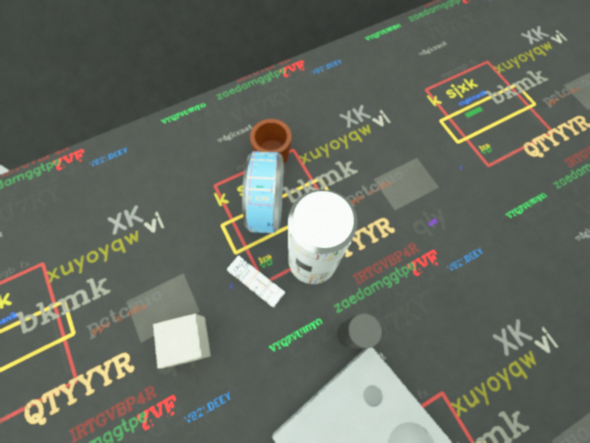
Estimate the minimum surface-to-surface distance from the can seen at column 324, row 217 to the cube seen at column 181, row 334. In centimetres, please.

10

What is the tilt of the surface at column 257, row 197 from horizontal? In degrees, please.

31

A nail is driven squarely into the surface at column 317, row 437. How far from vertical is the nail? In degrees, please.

0

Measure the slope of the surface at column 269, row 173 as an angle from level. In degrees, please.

2

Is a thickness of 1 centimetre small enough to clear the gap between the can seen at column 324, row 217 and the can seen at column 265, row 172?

yes

